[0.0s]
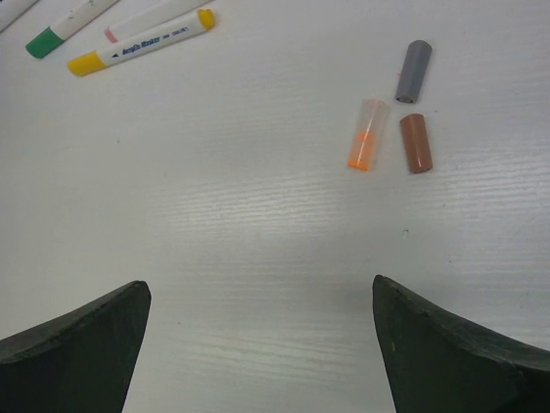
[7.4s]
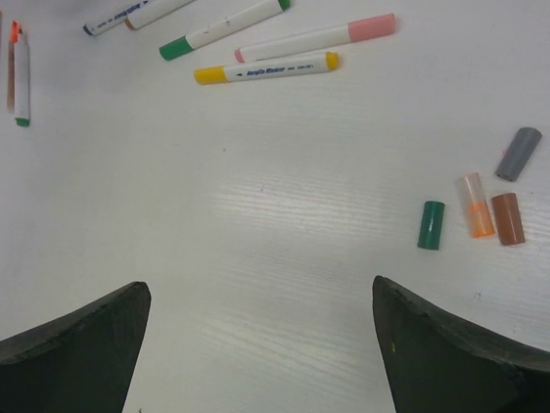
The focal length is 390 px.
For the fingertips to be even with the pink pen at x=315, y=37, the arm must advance 21 centimeters.
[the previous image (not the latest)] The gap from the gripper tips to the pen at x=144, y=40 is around 21 centimeters.
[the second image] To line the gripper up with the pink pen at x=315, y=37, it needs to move 4 centimeters right.
